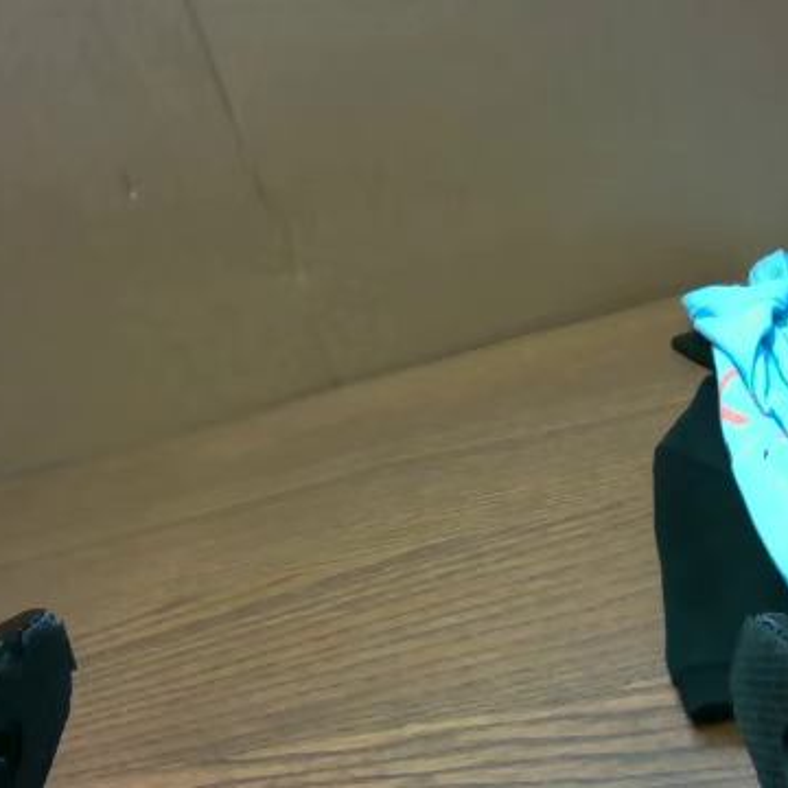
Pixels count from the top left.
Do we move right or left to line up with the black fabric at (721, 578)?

From what I can see, right.

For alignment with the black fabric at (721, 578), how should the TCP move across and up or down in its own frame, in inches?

Go 5.6 in right and 5.3 in down.

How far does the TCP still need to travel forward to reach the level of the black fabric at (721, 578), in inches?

7.1 in in the pointing direction.

